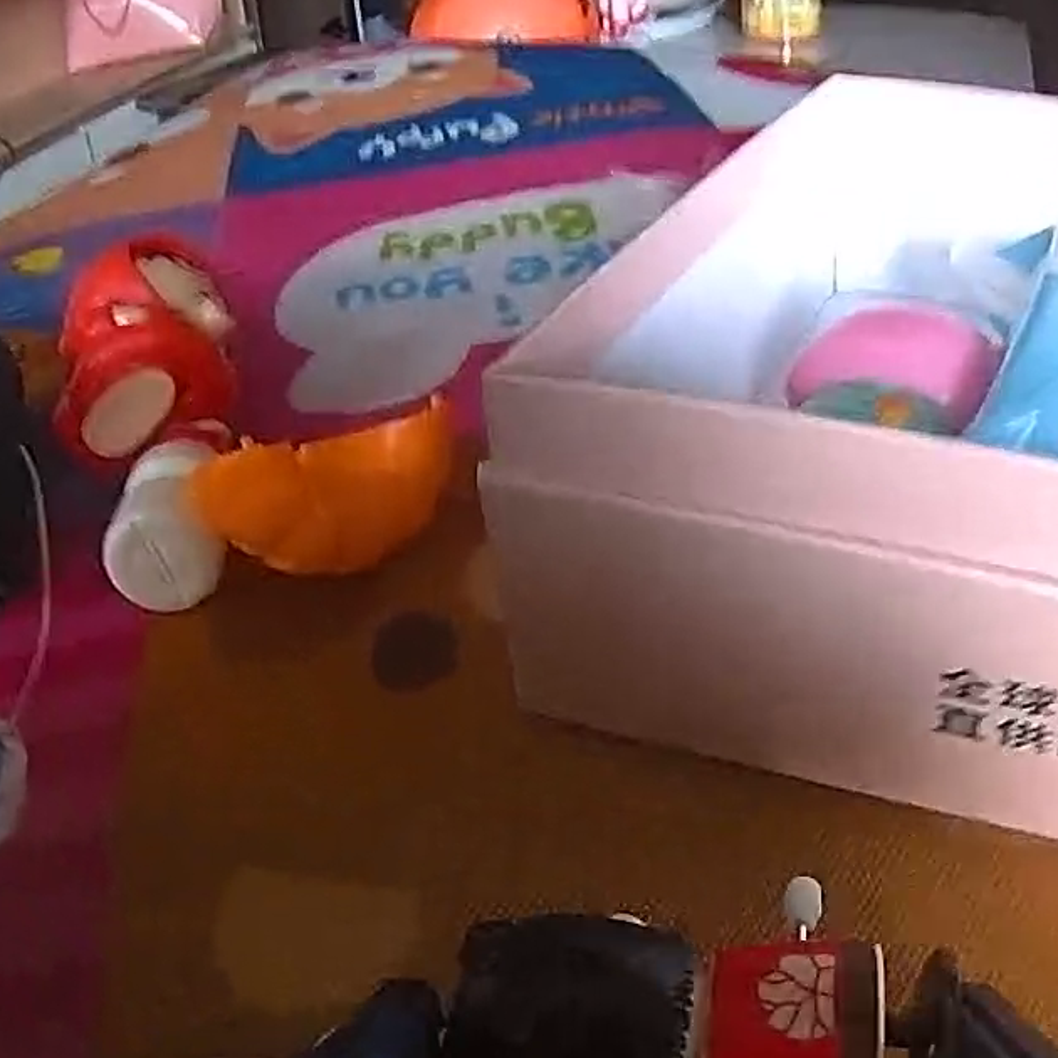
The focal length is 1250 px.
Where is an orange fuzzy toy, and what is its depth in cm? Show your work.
Position in the image: (345, 501)
Endpoints: (210, 531), (451, 471)
Size in the image = √((451 - 210)² + (531 - 471)²) = 248 px
Actual size ≈ 5.4 cm
Depth = focal length · actual size / size in the image = 1250 · 5.4 / 248 = 27.2 cm
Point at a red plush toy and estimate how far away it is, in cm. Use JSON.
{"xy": [148, 328], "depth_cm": 28.1}
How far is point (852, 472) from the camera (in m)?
0.172
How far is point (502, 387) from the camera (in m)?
0.185
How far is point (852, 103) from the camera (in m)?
0.310
